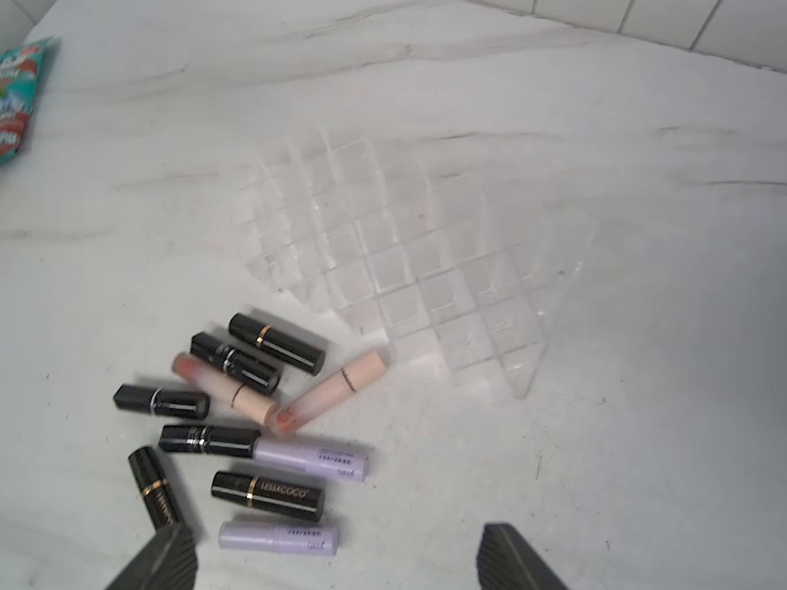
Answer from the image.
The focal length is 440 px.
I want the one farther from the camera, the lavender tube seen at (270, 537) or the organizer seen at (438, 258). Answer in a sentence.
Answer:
For the lavender tube seen at (270, 537) versus the organizer seen at (438, 258), the deeper object is the organizer.
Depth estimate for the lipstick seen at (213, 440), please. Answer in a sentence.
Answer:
The camera sees the lipstick seen at (213, 440) at a depth of 322 mm.
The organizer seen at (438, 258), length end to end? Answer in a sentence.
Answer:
The longest side of the organizer seen at (438, 258) is approximately 297 mm.
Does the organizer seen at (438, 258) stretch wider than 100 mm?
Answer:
yep
